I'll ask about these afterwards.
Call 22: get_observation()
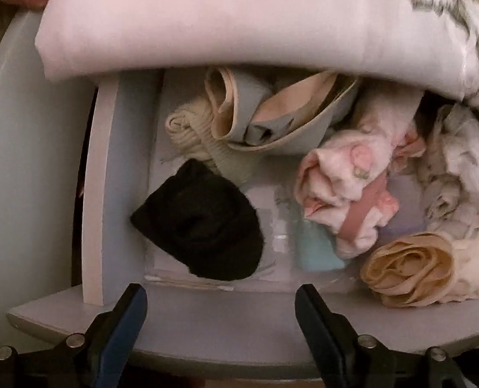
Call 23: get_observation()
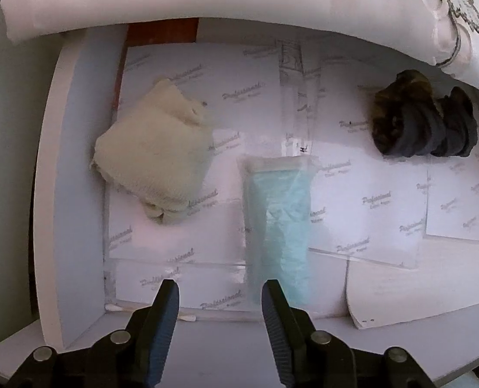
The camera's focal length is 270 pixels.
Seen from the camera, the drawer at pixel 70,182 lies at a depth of 137 mm.
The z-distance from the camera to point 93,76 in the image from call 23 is 153 mm.
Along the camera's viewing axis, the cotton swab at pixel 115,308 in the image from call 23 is 183 mm out.
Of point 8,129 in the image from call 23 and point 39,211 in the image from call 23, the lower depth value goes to point 39,211 in the image from call 23.
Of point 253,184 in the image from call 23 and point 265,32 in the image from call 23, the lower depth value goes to point 253,184 in the image from call 23.
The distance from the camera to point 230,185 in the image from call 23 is 196 mm.
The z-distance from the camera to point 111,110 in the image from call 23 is 189 mm.
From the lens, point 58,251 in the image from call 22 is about 188 mm away.
